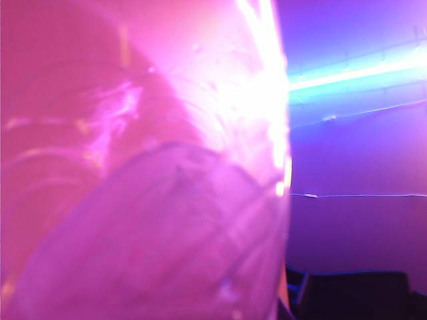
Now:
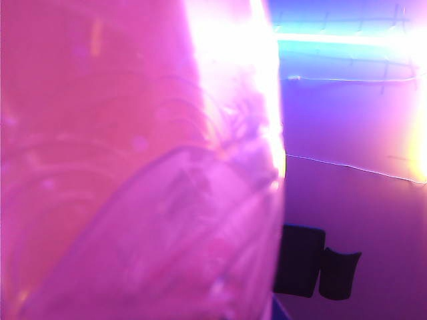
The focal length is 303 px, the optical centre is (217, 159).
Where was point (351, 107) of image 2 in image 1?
[397, 134]
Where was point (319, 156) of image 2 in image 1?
[377, 190]
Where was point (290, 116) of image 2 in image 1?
[334, 155]
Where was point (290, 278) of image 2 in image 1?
out of view
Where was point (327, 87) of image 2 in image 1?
[366, 119]
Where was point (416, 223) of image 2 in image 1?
out of view
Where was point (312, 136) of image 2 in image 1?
[363, 171]
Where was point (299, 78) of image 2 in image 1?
[334, 117]
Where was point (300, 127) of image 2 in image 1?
[348, 164]
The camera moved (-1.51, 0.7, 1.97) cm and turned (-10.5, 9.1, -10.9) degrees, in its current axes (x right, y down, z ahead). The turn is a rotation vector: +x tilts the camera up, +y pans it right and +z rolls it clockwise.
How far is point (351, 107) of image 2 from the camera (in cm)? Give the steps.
Same point in image 1: (397, 134)
Lens distortion: small
With the camera's turn undone = (397, 134) rotated by (10.5, -9.1, 10.9) degrees = (347, 110)
Parallax in x = 347 − 351 = -4 px, too small to triangulate
Depth ≈ 157.7 cm
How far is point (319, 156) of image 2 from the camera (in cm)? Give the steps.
Same point in image 1: (377, 190)
Lens distortion: small
With the camera's turn undone = (377, 190) rotated by (10.5, -9.1, 10.9) degrees = (316, 158)
Parallax in x = 316 − 319 = -3 px, too small to triangulate
Depth ≈ 167.2 cm
